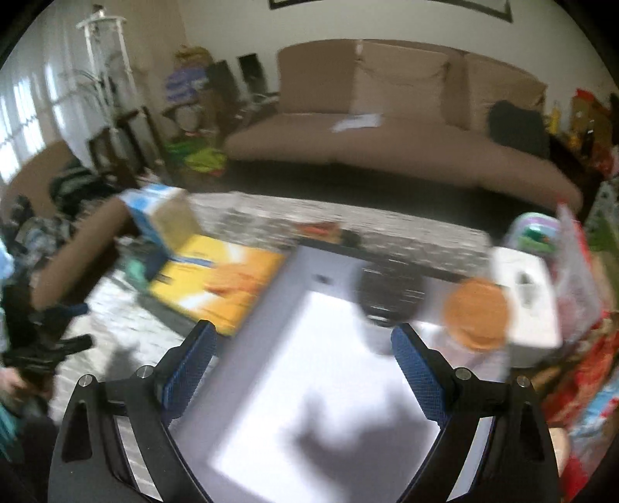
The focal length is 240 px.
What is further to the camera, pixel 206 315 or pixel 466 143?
pixel 466 143

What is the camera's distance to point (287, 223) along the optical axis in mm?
530

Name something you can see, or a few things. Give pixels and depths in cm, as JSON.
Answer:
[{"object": "orange-lidded cup", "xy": [474, 318], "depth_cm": 17.4}, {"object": "container", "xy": [309, 387], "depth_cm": 28.3}]

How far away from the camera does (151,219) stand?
0.36 m

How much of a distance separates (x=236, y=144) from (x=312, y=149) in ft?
1.41

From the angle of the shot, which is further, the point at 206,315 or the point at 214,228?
the point at 214,228

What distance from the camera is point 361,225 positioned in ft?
1.61

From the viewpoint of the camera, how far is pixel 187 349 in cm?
8.5

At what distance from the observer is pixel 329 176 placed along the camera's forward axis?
39.95 inches

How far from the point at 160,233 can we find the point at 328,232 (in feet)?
1.06

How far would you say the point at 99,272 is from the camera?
0.79 m

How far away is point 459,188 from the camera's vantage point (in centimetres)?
76.7

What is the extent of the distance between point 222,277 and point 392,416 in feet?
1.03

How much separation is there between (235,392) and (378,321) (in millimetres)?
189

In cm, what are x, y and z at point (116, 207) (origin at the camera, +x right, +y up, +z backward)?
(-86.9, 23.0, -83.3)

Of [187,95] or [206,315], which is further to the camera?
[187,95]

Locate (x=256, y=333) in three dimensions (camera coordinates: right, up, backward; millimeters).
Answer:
(-57, -91, -270)

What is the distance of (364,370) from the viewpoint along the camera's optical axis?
287 mm
